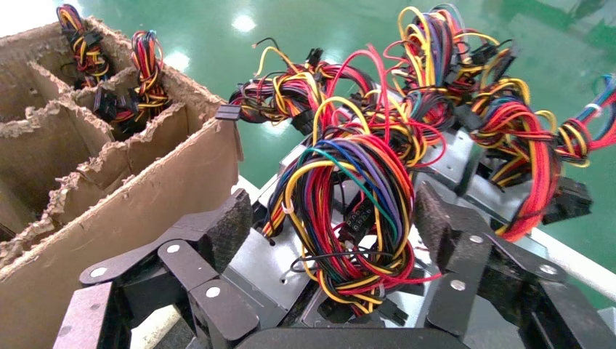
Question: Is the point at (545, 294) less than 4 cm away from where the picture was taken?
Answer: no

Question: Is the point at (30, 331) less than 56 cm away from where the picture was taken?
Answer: yes

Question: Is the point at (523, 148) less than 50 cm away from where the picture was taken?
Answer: yes

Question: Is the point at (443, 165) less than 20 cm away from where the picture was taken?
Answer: no

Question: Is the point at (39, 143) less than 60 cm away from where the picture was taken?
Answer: yes

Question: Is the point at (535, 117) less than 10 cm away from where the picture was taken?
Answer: no

